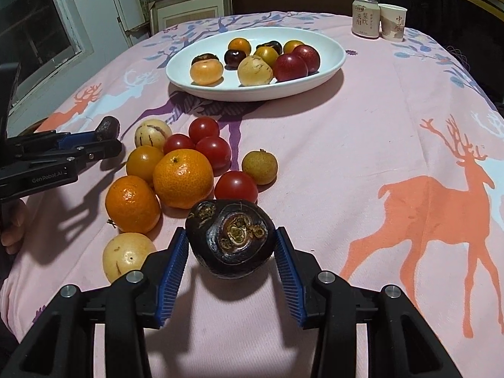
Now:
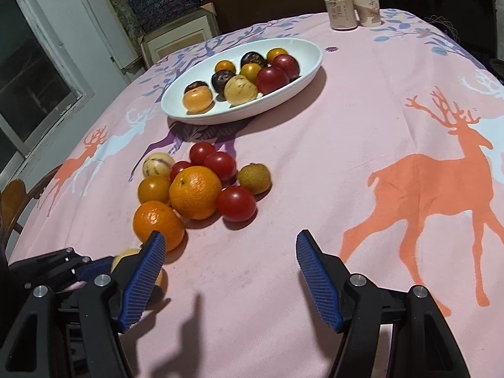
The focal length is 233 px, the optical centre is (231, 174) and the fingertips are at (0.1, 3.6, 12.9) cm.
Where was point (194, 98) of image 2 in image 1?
[203, 70]
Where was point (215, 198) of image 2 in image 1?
[209, 184]
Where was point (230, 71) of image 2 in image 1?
[241, 51]
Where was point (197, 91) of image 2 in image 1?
[207, 63]
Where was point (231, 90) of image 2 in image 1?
[247, 69]
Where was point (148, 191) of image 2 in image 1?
[138, 162]
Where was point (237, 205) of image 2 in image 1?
[237, 192]
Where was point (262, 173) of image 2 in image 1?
[268, 165]
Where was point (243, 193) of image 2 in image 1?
[245, 180]
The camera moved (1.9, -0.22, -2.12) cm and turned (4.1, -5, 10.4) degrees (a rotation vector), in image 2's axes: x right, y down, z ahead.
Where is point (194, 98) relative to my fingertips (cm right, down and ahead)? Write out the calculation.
In image 1: (203, 70)
Lens distortion: too large to triangulate
Depth by eye ≈ 30.7 cm
Right of the camera ≈ -5.2 cm
Down from the camera ≈ -10.5 cm
Offset = (right, down, depth) - fingertips = (-5.2, -10.5, 30.7) - (0.1, 3.6, 12.9) = (-5.3, -14.1, 17.8) cm
Between the fingers? no
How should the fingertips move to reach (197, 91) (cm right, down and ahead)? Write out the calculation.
In image 1: (207, 63)
Lens distortion: small
With the camera's turn undone = (207, 63) rotated by (-4.1, 5, -10.4) degrees = (210, 88)
Parallax in x = 210 - 197 = 13 px
Pixels from centre = 210 - 231 = -21 px
Depth = (focal length × move right - pixels from centre × move ahead) / parallax = (233 × 1.9 - (-21) × (-2.12)) / 13 = (442.7 - 44.52) / 13 = 398.18 / 13 = 30.6 cm
Right of the camera ≈ -4.8 cm
Down from the camera ≈ -11.4 cm
Offset = (right, down, depth) - fingertips = (-4.8, -11.4, 30.6) - (0.1, 3.6, 12.9) = (-4.9, -15.0, 17.7) cm
Between the fingers? no
